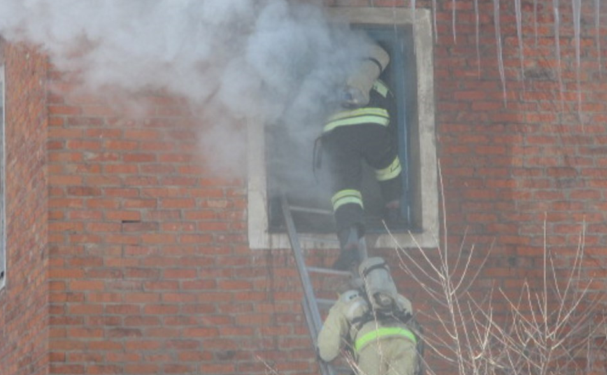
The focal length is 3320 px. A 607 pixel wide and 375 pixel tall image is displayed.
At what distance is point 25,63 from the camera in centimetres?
2041

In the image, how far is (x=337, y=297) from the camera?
19.2m

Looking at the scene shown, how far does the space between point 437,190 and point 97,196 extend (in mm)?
2139

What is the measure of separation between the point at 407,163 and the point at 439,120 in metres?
0.42

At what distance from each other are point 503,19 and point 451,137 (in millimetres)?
923

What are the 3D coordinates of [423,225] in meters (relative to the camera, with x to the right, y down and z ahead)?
(0.71, 0.23, 19.57)

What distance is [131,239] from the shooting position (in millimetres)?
18880

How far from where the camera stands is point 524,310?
19.7 m

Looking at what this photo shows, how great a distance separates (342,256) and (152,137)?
5.07 feet

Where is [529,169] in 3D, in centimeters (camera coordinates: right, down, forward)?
(136, -11, 1999)

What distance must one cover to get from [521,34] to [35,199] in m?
3.17

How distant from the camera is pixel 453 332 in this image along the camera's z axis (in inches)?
761

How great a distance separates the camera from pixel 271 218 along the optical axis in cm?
1950

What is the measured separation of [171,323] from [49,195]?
3.28 feet

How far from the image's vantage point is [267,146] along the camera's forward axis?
1974 centimetres

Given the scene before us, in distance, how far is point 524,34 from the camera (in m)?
20.3

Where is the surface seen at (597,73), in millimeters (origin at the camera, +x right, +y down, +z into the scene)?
(1804, -700, 20382)

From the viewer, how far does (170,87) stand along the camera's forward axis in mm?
19270
